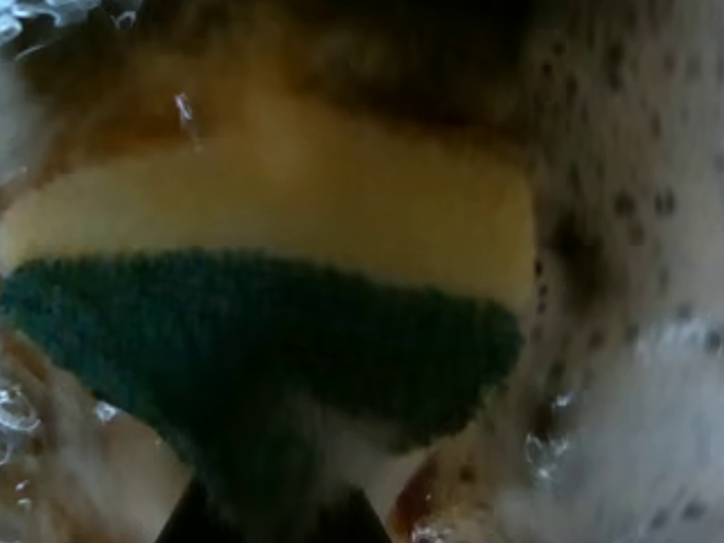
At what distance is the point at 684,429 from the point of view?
8.7cm

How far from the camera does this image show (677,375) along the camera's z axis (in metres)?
0.084

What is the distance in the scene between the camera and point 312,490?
0.244ft

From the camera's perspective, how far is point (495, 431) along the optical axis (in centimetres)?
9.1

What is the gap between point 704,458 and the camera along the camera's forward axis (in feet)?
0.288

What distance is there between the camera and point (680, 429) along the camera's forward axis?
0.087 m

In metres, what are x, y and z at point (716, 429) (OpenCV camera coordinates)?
(0.038, 0.017, 0.086)

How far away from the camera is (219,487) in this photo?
74 mm

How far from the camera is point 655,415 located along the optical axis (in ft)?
0.284

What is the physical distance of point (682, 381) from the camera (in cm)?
8.5

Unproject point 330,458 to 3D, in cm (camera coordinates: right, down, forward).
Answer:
(-0.3, 1.9, 7.6)
